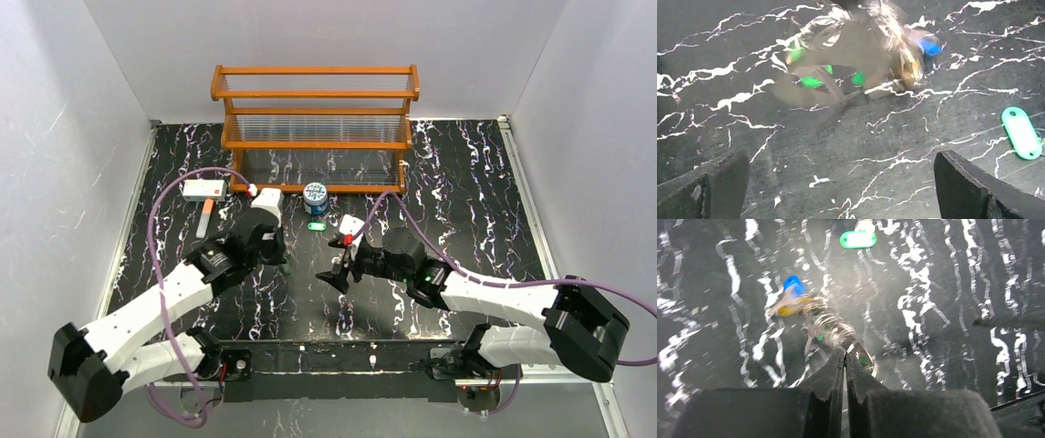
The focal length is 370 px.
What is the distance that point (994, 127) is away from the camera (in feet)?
1.034

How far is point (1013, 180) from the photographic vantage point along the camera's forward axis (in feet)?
0.967

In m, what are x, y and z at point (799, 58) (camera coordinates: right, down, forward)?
(-0.047, -0.047, 0.343)

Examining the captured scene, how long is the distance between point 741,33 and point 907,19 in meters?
0.160

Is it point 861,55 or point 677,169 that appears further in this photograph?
point 861,55

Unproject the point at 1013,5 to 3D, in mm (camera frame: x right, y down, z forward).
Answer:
(167, -107, 377)

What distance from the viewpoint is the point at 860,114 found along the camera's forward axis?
0.318 m

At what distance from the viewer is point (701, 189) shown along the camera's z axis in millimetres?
103

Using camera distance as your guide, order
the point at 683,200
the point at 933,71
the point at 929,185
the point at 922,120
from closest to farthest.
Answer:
1. the point at 683,200
2. the point at 929,185
3. the point at 922,120
4. the point at 933,71

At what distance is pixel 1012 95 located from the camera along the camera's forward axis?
0.329m

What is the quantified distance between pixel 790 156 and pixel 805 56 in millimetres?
97

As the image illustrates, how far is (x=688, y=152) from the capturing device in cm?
30.1

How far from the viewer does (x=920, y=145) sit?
307 millimetres

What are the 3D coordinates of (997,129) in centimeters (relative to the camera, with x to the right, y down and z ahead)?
(12.6, 1.7, 31.5)

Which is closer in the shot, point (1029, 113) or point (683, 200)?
point (683, 200)

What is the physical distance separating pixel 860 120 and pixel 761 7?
0.510ft

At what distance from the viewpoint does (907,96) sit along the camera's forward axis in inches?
12.88

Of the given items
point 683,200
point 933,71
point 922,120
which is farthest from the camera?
point 933,71

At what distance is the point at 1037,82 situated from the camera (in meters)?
0.337

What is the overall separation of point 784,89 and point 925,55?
13.3 cm

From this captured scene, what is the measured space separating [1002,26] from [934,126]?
0.134 m

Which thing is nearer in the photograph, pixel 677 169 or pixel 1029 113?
pixel 677 169

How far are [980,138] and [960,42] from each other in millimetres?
100
